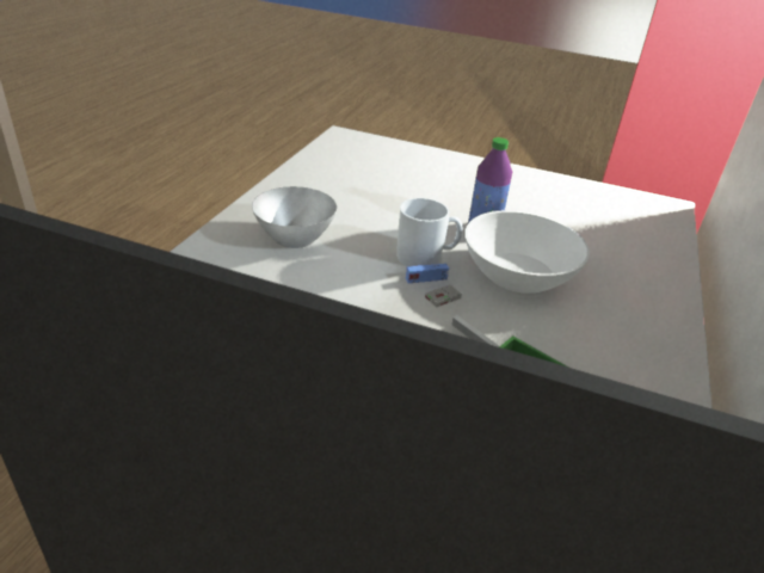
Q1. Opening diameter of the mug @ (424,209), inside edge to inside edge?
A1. 3.3 inches

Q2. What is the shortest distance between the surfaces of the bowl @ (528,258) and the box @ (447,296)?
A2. 2.3 inches

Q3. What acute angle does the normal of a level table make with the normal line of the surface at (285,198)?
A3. 65 deg

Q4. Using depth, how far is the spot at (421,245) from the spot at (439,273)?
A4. 2.4 inches

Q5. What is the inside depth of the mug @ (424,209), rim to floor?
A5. 3.9 inches

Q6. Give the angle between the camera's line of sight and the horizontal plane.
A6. 35 deg

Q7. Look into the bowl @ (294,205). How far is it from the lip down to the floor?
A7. 2.6 inches

